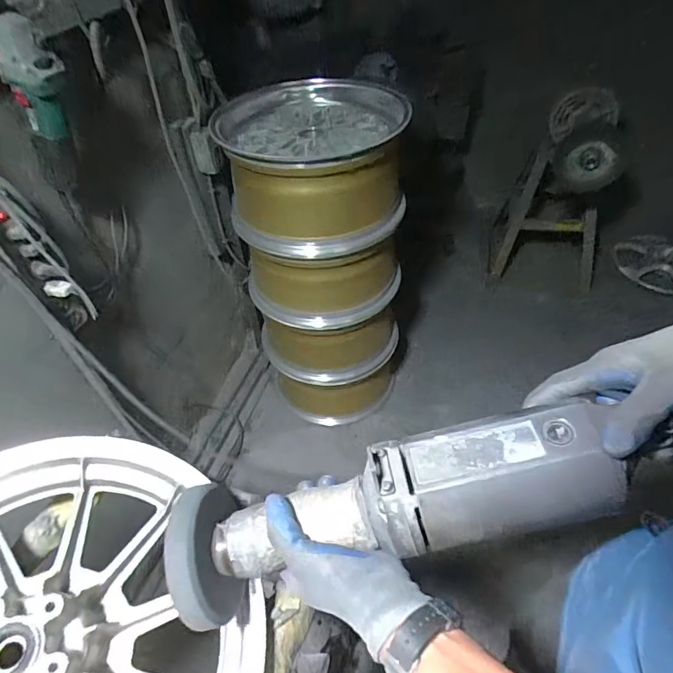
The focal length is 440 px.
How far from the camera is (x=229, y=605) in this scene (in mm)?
445

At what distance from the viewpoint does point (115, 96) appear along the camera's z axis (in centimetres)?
94.2

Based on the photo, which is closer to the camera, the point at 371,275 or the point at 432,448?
the point at 432,448

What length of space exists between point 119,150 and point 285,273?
48.1 cm

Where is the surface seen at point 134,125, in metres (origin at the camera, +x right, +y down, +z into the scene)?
(-0.467, -0.488, 1.026)

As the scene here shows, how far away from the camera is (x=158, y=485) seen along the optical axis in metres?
0.548

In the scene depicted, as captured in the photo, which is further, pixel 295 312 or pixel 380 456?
pixel 295 312

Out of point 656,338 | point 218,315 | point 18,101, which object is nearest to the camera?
point 656,338

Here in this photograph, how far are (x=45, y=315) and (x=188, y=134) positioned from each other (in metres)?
0.613

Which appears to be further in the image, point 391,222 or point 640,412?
point 391,222

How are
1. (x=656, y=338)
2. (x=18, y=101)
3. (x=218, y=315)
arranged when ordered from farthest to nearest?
(x=218, y=315) > (x=18, y=101) > (x=656, y=338)

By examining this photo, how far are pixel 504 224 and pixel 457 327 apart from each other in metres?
0.517

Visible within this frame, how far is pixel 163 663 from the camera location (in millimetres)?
452

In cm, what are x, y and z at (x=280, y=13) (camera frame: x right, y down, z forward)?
(-23.6, -136.4, 187.5)

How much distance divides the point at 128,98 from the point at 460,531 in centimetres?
106.0

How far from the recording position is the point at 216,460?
1.474 m

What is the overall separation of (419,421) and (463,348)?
664mm

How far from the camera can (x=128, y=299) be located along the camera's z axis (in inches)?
42.23

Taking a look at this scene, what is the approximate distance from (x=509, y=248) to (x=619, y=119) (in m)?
0.668

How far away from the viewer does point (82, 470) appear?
0.543 metres

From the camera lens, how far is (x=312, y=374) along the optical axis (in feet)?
4.759

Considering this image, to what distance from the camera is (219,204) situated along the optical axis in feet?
4.441

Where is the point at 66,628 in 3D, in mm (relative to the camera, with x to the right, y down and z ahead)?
(-254, 275, 419)
